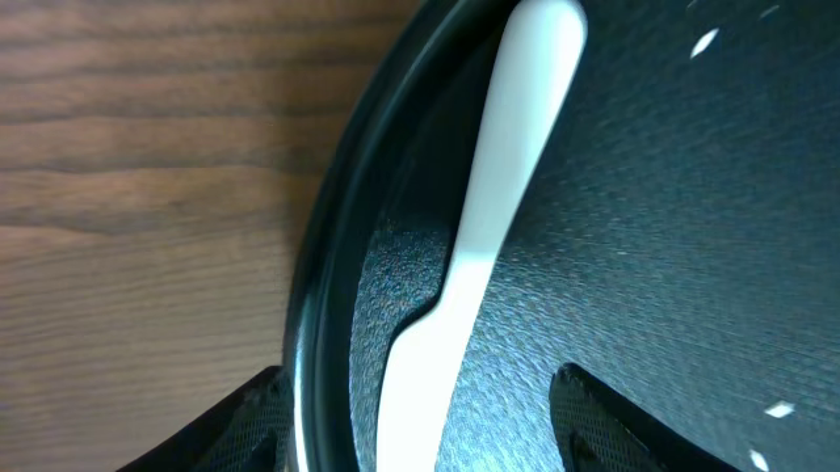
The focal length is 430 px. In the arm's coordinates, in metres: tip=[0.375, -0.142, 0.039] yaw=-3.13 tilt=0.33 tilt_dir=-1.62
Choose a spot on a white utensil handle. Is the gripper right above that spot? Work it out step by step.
White utensil handle: pixel (541, 47)
Spot straight below the gripper: (417, 329)
Error right in the image ≈ 0.034 m
Error up in the image ≈ 0.083 m
Image right, in the arm's axes = (cos(yaw), sin(yaw)) = (cos(-3.13), sin(-3.13)) = (-1.000, -0.012)
Image up, in the arm's axes = (-sin(yaw), cos(yaw)) = (0.012, -1.000)
Move = error right × image right + error up × image up = 0.034 × (-1.000, -0.012) + 0.083 × (0.012, -1.000) = (-0.033, -0.083) m
New position = tip + move = (0.375, -0.142) + (-0.033, -0.083) = (0.342, -0.225) m
Length of the move = √((-0.033)² + (-0.083)²) = 0.089 m
Lined up (within 0.02 m)? 0.089 ≥ 0.02, so no
